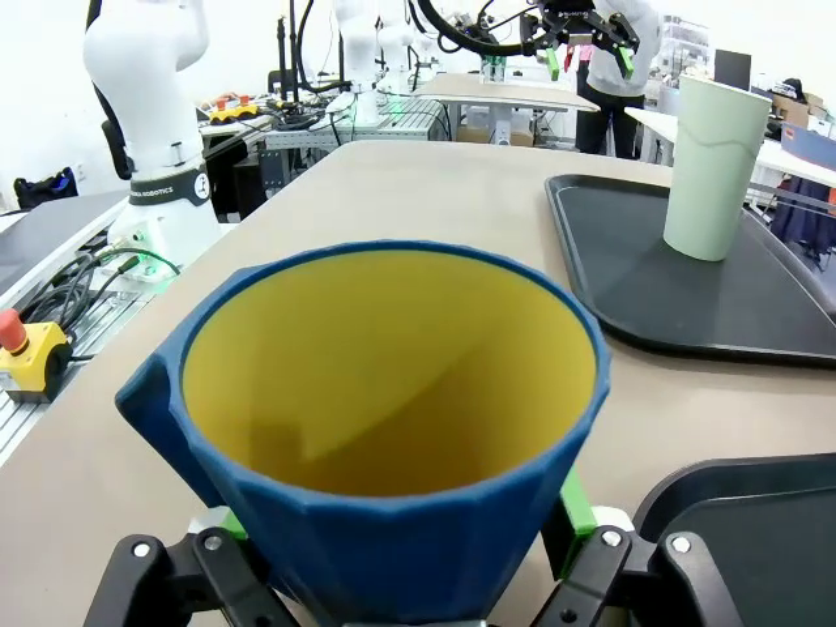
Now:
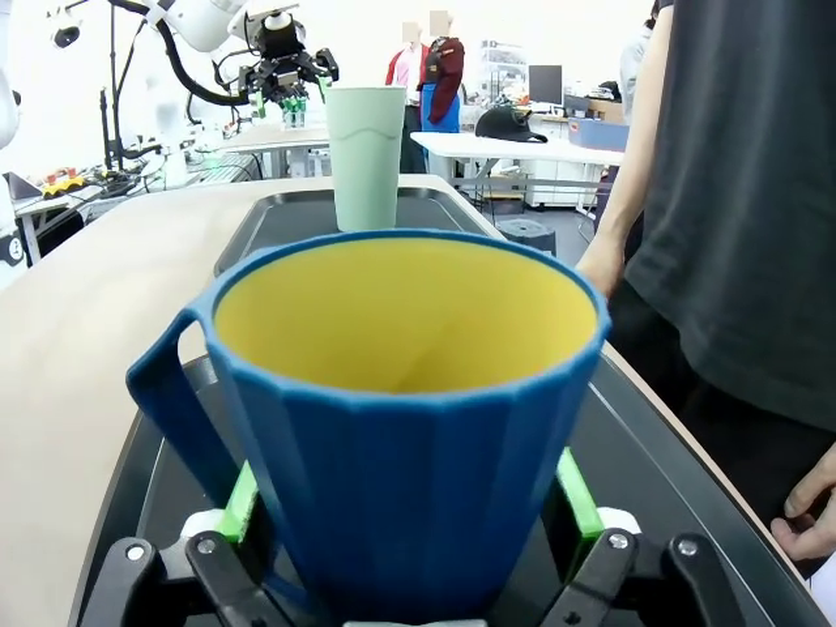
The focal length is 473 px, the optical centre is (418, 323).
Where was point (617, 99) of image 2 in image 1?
[800, 99]
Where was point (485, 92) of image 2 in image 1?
[666, 68]
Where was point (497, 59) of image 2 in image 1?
[679, 36]
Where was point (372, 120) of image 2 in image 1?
[744, 133]
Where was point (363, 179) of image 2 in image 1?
[718, 198]
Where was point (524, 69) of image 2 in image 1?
[707, 52]
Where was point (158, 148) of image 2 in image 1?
[348, 85]
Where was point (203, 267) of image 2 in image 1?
hidden
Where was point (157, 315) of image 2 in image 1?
hidden
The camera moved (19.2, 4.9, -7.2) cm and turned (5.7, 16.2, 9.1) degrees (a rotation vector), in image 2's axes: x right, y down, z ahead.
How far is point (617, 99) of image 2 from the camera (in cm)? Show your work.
Match in image 1: (800, 99)
Lens distortion: too large to triangulate
Estimated depth ≈ 371.2 cm
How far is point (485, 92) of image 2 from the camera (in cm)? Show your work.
Match in image 1: (666, 68)
Lens distortion: too large to triangulate
Estimated depth ≈ 453.5 cm
